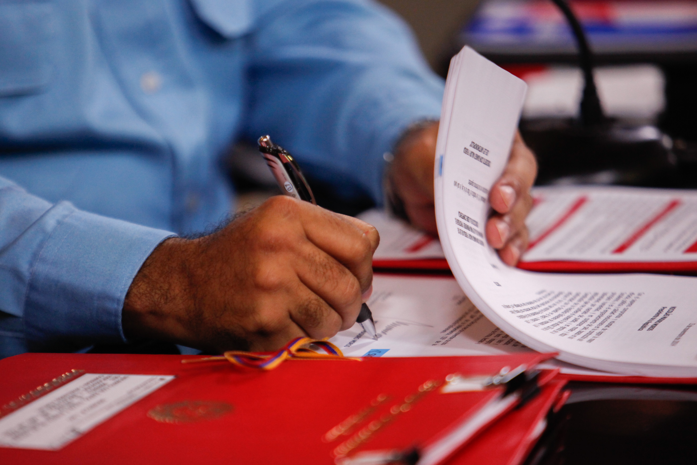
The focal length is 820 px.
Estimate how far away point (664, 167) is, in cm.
67.2
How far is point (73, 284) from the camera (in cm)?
45.1
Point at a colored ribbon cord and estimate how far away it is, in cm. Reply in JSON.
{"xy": [280, 356], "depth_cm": 39.3}
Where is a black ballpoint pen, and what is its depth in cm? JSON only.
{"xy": [302, 192], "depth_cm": 45.9}
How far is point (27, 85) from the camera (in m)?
0.638
